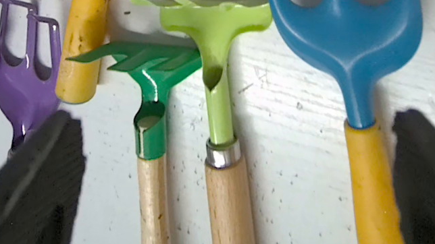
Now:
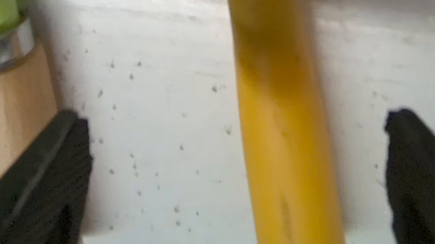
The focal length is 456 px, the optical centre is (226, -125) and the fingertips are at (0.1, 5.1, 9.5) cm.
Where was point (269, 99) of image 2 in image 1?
[371, 211]
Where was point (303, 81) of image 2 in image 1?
[388, 200]
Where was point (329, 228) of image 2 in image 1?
out of view
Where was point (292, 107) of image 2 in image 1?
[382, 214]
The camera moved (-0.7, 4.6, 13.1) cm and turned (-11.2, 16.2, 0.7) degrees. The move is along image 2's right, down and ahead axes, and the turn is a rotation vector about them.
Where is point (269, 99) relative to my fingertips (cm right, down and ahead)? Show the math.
In image 1: (371, 211)
Lens distortion: small, but non-square pixels can throw off triangulation
Depth by eye ≈ 11.3 cm
Right of the camera ≈ 1.1 cm
Down from the camera ≈ 5.2 cm
Offset = (right, down, depth) - fingertips = (1.1, 5.2, 11.3) - (0.1, 5.1, 9.5) = (1.0, 0.1, 1.8) cm
Between the fingers? no
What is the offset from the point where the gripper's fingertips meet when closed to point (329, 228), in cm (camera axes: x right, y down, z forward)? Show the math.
In image 1: out of view, so can't triangulate
Depth by eye ≈ 12.0 cm
Right of the camera ≈ 2.7 cm
Down from the camera ≈ 8.7 cm
Offset = (right, down, depth) - fingertips = (2.7, 8.7, 12.0) - (0.1, 5.1, 9.5) = (2.6, 3.6, 2.5) cm
Between the fingers? no
